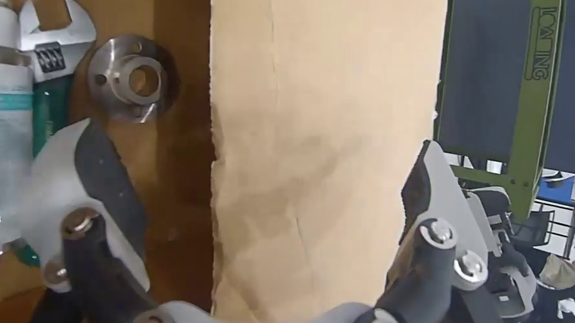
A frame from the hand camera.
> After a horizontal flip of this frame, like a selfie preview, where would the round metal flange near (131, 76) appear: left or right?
right
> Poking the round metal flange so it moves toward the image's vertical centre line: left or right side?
left
